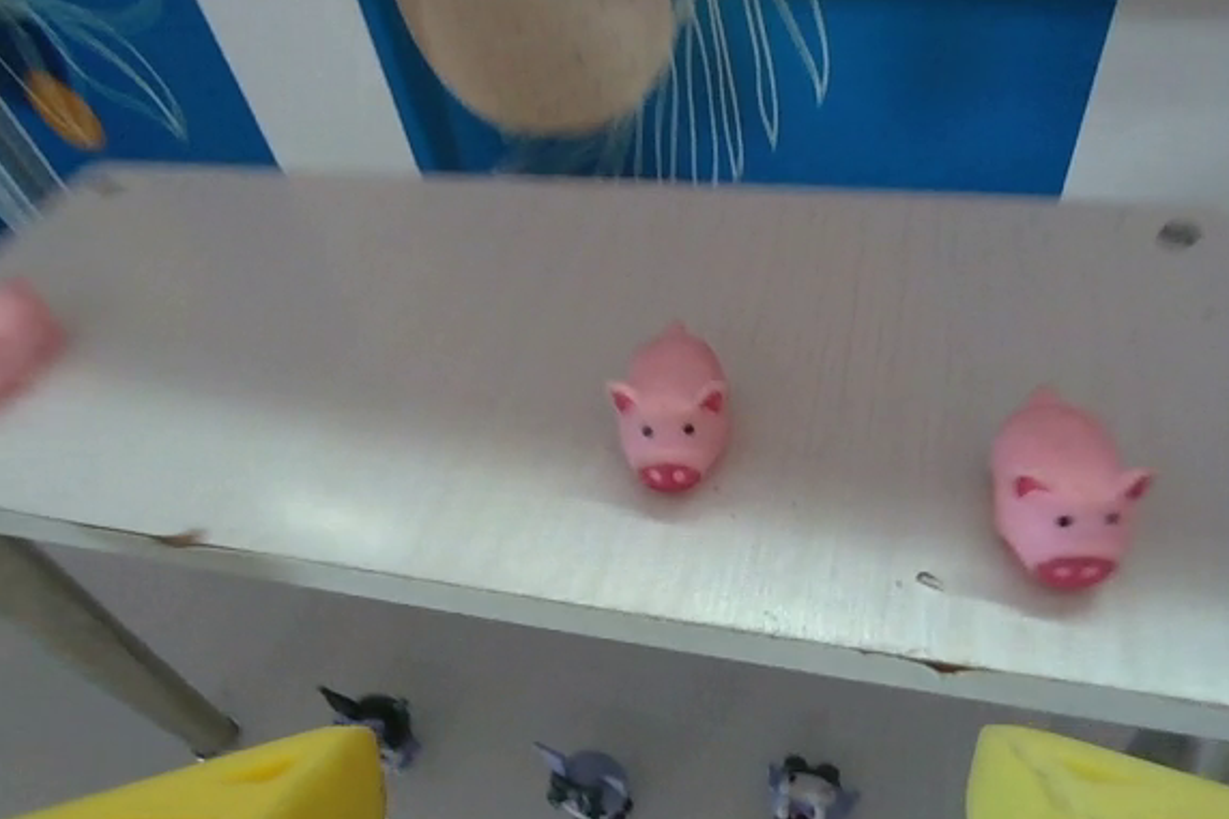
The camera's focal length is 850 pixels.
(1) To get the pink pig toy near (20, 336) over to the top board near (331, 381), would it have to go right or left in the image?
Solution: right
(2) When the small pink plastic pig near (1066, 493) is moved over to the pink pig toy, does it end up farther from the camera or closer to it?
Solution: farther
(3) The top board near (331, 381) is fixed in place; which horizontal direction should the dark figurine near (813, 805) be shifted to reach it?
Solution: left
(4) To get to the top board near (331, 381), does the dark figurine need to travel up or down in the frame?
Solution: up
